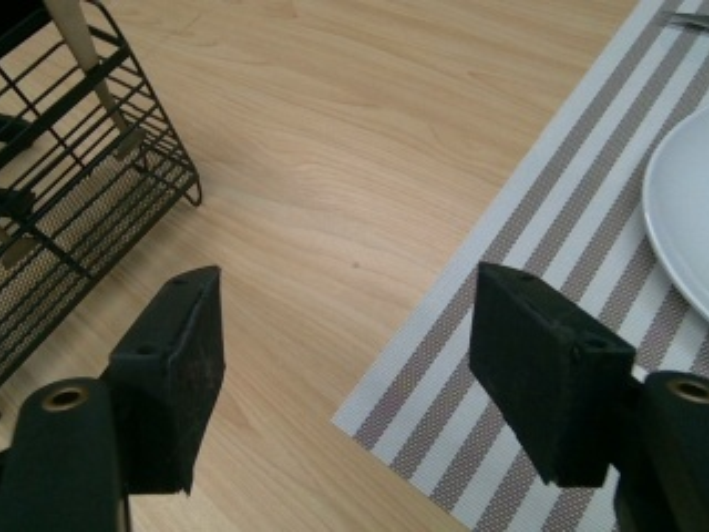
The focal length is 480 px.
distance from camera to the point at x=628, y=167:
31.3 cm
dist the point at x=382, y=180 to the point at x=694, y=174:
18.0 cm
dist the point at x=504, y=185 to the point at x=340, y=351:
15.0 cm
the point at x=340, y=351 or the point at x=382, y=180 in front:
the point at x=340, y=351
farther item, the point at x=446, y=136 vs the point at x=694, y=174:
the point at x=446, y=136
